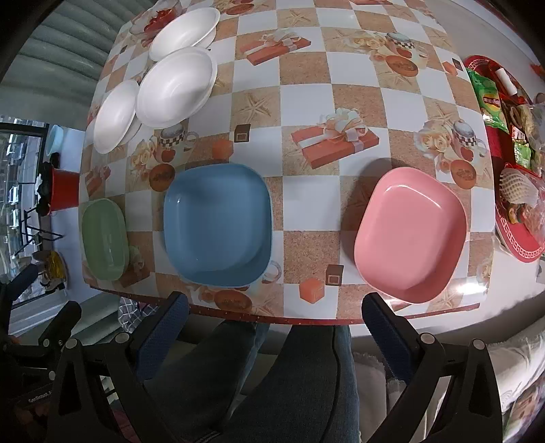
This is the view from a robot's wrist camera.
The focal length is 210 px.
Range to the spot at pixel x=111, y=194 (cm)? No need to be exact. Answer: About 29 cm.
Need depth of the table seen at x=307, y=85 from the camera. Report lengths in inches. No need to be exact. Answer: About 8 in.
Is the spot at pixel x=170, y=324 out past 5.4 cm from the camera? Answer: Yes.
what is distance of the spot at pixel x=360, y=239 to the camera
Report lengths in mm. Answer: About 202 mm.
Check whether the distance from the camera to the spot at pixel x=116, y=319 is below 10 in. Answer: No.
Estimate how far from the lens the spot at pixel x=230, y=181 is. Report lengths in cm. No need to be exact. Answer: About 23 cm.
